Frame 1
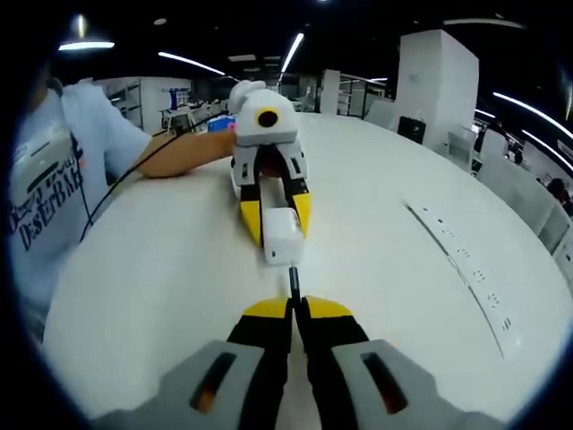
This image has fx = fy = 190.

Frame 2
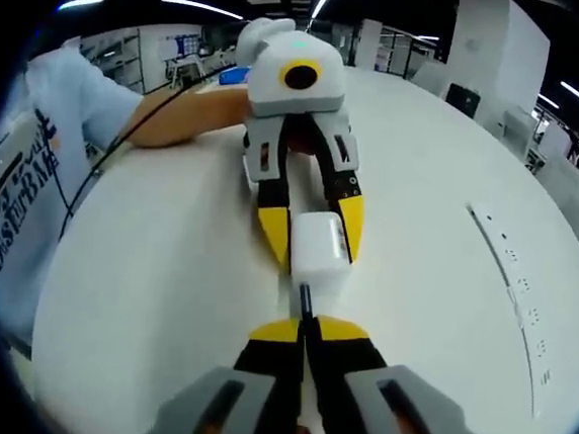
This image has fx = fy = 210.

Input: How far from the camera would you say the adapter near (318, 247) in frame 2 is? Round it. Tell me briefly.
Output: Its depth is about 13 cm.
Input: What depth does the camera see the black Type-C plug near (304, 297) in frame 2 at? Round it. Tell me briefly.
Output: About 13 cm.
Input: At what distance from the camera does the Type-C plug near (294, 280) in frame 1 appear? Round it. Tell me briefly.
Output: Roughly 13 cm from the viewpoint.
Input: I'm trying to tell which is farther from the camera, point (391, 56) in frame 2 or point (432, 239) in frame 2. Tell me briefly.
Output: point (391, 56) in frame 2
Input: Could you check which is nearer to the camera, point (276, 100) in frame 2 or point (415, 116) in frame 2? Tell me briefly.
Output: Looks like point (276, 100) in frame 2.
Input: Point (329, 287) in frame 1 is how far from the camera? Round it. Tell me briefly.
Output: The depth is 16 cm.
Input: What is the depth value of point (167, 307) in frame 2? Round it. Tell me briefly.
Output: It's about 13 cm away.
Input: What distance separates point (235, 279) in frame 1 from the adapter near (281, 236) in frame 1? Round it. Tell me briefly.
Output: It's about 6 cm.
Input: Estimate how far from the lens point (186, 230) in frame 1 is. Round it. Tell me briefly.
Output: Looks like 21 cm.
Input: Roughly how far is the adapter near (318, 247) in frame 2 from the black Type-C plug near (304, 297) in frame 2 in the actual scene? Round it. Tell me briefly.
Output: They're about 3 cm apart.
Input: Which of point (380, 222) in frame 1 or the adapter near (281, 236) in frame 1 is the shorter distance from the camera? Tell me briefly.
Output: Should be the adapter near (281, 236) in frame 1.
